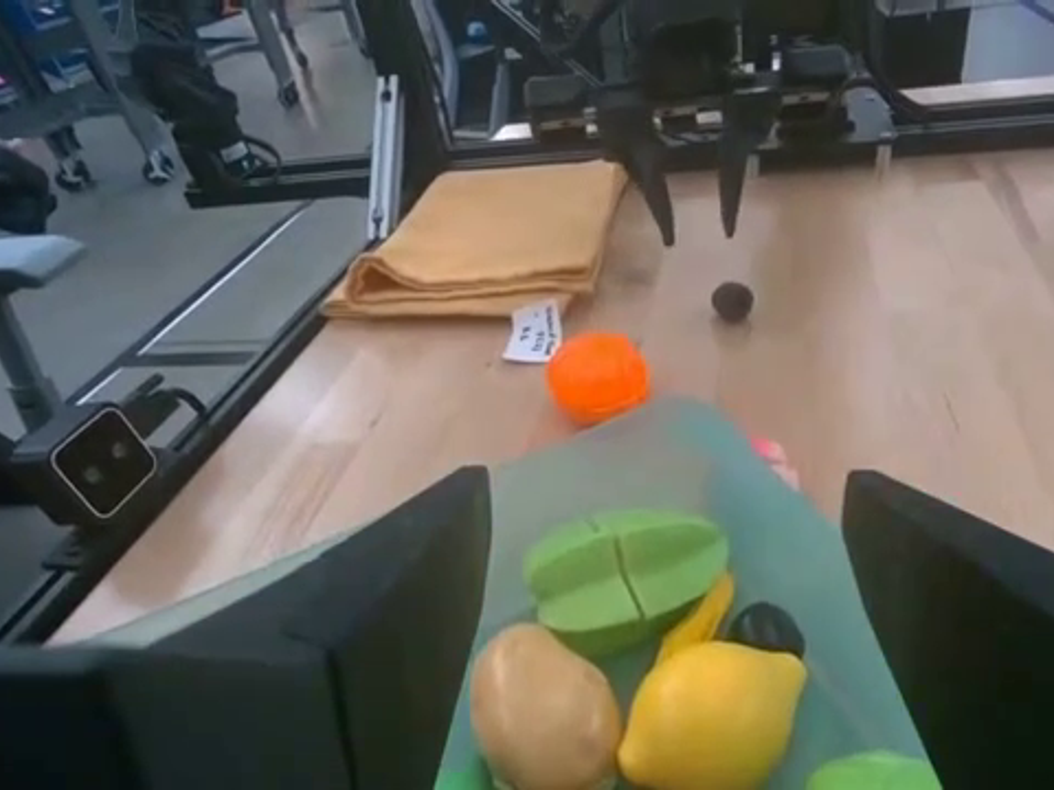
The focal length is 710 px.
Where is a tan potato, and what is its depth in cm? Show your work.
Pixel: (545, 712)
Endpoints: (471, 706), (618, 706)
Apparent size = 618 - 471 = 147 px
True size: about 4.6 cm
Depth = focal length * true size / apparent size = 710 * 4.6 / 147 = 22.2 cm
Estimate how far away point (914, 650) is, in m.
0.086
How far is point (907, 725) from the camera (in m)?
0.229
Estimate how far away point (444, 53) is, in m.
0.635
